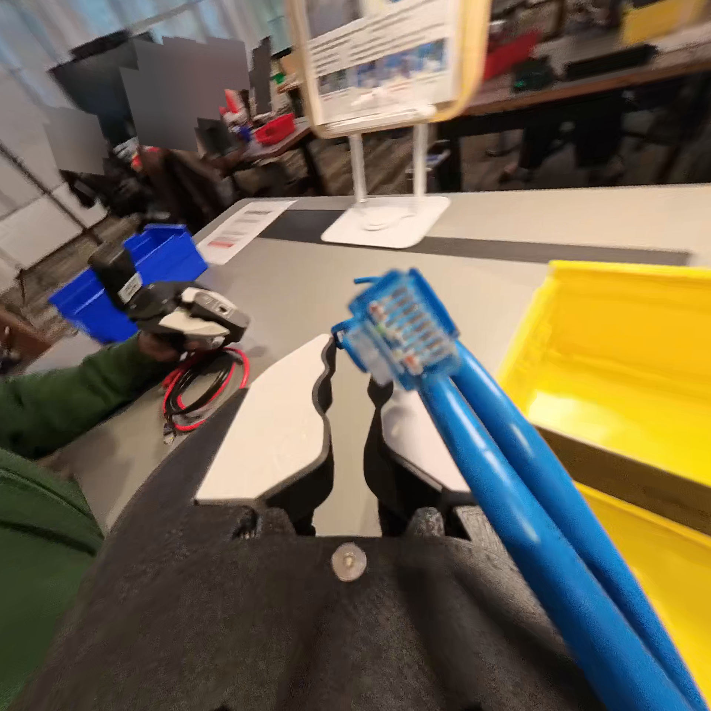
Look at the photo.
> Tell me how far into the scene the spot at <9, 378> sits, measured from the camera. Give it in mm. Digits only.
455
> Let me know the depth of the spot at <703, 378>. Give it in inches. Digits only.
9.7
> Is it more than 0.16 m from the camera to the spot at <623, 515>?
yes
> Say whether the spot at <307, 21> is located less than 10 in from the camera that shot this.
no
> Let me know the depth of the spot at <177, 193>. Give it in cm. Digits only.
214.1
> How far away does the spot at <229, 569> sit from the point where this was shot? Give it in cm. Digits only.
4.9
